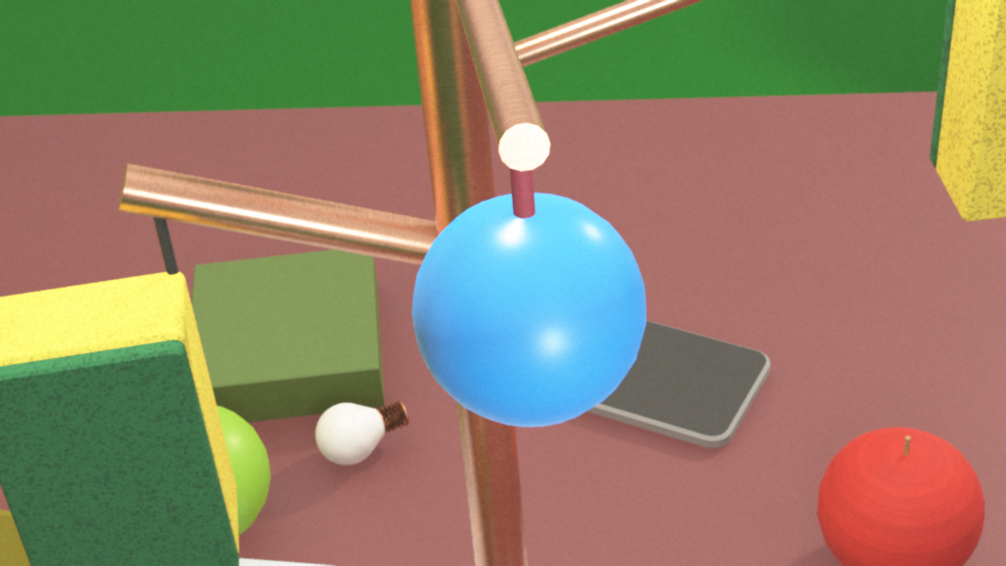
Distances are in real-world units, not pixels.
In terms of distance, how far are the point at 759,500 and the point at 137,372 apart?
0.436 meters

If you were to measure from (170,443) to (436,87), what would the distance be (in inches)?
5.13

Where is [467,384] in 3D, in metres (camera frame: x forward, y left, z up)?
(0.277, 0.006, -0.016)

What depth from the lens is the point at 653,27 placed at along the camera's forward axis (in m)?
3.014

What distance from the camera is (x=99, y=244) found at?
3.412 ft

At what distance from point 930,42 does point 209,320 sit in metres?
2.221

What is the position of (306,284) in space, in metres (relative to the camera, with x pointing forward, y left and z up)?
(0.948, 0.110, -0.001)

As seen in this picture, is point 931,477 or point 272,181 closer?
point 931,477

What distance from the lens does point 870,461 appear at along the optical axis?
2.488 feet

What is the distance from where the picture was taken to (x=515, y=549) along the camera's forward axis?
58.1 cm

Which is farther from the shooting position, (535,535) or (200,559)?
(535,535)

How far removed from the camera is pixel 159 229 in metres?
0.488

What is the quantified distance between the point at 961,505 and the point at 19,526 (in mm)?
425

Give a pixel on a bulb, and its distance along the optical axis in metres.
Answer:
(356, 430), 0.856 metres

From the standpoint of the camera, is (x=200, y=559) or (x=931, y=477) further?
(x=931, y=477)

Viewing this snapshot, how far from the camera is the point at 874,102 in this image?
110.3 cm

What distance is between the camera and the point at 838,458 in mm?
775

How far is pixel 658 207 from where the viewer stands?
3.378ft
